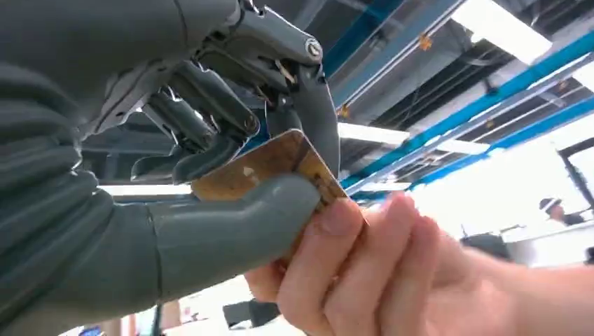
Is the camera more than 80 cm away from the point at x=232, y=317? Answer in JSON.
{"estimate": false}

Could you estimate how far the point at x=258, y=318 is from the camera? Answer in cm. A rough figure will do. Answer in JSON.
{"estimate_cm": 48}

